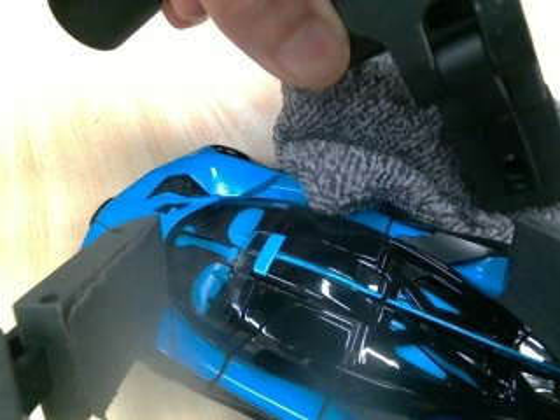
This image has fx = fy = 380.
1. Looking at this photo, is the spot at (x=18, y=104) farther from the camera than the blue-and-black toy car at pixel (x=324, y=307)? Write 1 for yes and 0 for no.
1
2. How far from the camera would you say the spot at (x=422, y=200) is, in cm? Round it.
11 centimetres.
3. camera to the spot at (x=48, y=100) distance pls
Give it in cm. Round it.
I'd say 18 centimetres.
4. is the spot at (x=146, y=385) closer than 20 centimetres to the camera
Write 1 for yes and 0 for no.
1
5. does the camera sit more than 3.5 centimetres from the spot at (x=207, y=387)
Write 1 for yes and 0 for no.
1
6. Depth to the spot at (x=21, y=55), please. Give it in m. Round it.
Its depth is about 0.19 metres.
